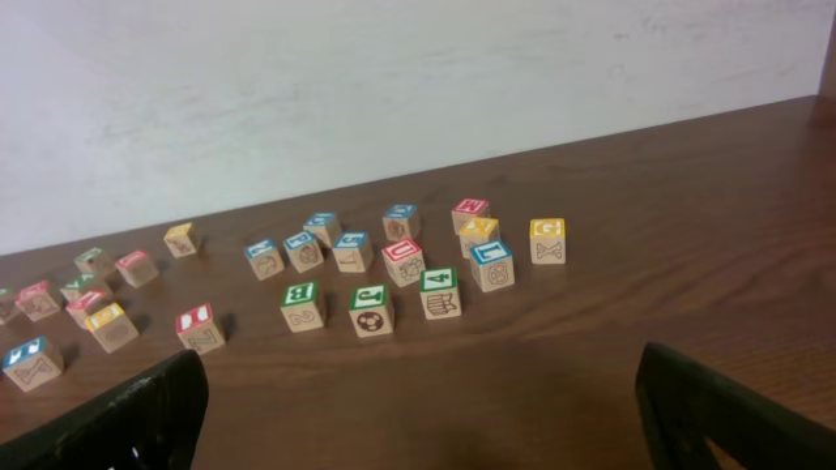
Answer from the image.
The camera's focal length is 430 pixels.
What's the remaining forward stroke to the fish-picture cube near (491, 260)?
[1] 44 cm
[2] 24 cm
[2] 24 cm
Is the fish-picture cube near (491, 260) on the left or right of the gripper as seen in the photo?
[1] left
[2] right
[2] right
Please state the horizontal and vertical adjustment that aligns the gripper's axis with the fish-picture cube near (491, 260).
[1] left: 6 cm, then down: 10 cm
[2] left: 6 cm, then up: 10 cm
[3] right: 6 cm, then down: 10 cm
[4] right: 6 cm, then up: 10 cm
[3] right: 6 cm, then down: 10 cm
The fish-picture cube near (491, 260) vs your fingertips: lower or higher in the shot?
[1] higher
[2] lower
[1] higher
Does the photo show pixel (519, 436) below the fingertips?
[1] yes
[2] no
[1] yes
